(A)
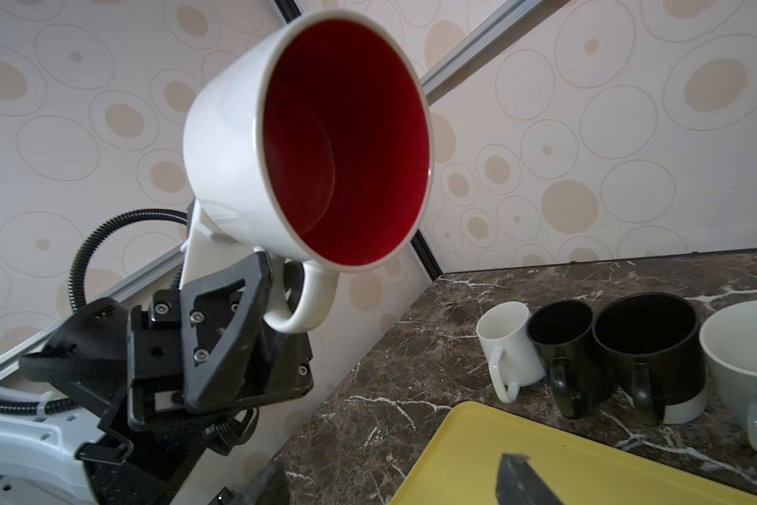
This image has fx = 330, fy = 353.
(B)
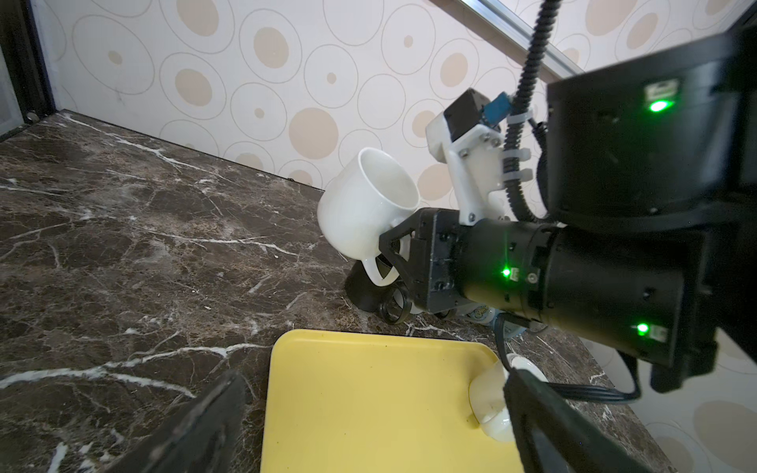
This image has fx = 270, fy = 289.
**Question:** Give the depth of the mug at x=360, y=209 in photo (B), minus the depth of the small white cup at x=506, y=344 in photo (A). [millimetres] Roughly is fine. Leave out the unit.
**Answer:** -194

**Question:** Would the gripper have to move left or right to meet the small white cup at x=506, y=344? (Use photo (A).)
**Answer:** right

